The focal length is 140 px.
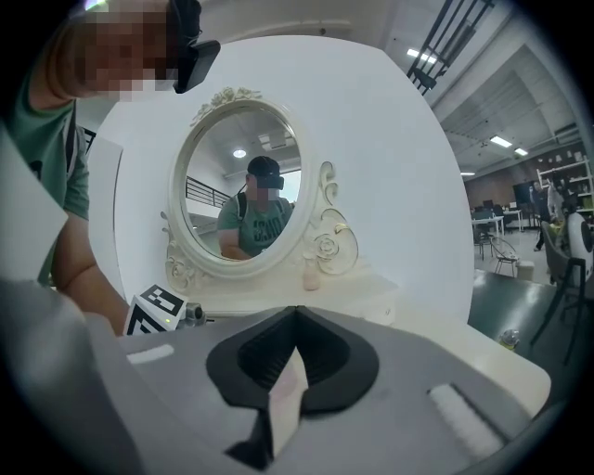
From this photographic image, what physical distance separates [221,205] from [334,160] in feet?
1.207

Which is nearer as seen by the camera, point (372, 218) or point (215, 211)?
point (372, 218)

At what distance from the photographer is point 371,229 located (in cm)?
35.7

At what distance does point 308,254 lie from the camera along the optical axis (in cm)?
36.2

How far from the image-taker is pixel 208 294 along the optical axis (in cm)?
38.4

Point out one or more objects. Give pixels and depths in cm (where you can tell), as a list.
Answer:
- small pink vase (312,277): 35.7 cm
- ornate oval mirror (239,198)

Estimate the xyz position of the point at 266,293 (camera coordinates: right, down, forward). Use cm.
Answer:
(-8.3, 15.7, 37.0)

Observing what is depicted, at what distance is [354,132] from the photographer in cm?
35.8

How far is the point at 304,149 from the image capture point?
0.354 meters

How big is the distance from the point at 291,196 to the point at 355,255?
23.4 cm

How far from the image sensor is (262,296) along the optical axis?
368 mm

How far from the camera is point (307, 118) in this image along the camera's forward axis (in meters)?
0.361

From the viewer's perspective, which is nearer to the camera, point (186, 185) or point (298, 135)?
point (298, 135)

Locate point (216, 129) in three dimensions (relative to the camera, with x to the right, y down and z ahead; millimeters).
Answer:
(-298, -403, 403)

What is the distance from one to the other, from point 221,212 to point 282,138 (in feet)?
0.983

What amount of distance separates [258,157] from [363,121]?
365mm

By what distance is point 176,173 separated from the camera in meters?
0.394
